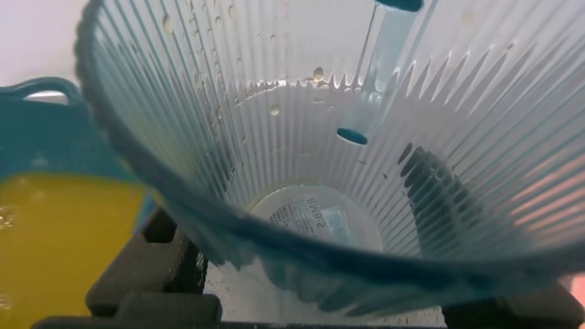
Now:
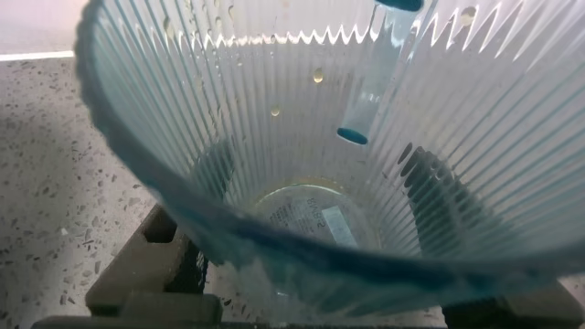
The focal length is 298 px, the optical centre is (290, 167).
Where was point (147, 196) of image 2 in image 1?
hidden
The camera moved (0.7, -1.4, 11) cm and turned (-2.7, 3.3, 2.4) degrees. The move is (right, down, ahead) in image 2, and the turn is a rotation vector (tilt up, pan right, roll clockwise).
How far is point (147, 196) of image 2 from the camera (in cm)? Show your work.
Match in image 1: hidden, so can't triangulate
Estimated depth ≈ 15.2 cm
